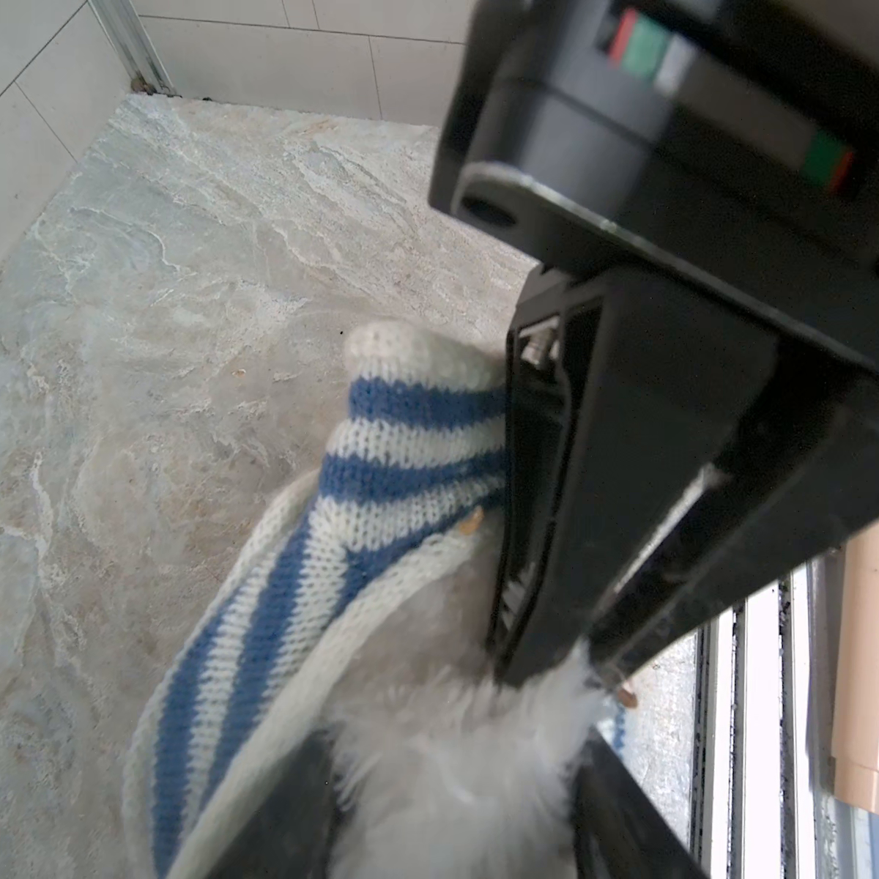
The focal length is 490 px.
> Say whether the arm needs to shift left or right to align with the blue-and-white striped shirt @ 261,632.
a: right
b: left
b
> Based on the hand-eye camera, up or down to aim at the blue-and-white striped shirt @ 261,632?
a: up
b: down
a
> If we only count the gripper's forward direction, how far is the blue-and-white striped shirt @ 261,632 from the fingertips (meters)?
0.008 m
